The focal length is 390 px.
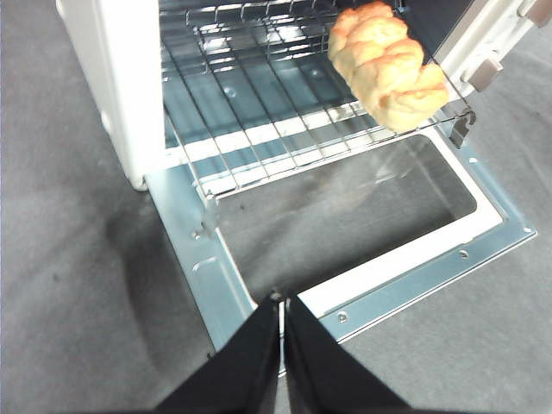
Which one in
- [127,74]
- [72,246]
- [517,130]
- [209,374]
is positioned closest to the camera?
[209,374]

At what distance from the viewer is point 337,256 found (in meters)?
0.34

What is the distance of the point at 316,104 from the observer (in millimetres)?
381

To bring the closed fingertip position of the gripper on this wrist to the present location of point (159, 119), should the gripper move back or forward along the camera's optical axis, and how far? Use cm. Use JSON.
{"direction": "forward", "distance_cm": 11.2}

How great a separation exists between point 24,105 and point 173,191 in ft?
0.55

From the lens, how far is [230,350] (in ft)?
0.27

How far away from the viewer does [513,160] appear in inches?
17.78

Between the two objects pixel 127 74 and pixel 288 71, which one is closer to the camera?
pixel 127 74

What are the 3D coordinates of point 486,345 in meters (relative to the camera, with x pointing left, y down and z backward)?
(-0.171, 0.116, -0.332)

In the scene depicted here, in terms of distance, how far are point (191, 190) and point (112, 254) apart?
0.251 feet

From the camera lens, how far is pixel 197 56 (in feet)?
1.22

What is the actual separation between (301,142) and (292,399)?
0.888 ft

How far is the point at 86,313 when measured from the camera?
0.27m

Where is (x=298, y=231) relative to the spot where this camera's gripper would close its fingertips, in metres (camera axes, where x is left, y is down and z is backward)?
(-0.013, -0.009, -0.217)

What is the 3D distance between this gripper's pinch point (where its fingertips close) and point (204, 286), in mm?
146

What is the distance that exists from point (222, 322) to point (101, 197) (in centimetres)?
14.7

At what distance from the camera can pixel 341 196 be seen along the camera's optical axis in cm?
36.9

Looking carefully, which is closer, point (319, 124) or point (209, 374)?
point (209, 374)

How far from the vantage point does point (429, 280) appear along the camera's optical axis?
0.977 ft

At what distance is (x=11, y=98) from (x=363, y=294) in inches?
13.15

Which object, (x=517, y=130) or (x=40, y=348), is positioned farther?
(x=517, y=130)

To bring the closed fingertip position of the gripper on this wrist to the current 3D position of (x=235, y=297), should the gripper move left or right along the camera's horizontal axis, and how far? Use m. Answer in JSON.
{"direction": "left", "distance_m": 0.032}

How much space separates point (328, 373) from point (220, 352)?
0.02 m

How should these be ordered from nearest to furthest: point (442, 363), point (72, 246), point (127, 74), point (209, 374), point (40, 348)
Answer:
point (209, 374), point (127, 74), point (40, 348), point (72, 246), point (442, 363)

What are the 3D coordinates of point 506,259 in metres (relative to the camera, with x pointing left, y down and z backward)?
(-0.217, 0.050, -0.381)

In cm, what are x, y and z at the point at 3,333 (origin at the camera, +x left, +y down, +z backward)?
(18.0, 8.1, -25.3)

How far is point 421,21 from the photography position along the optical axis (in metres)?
0.36
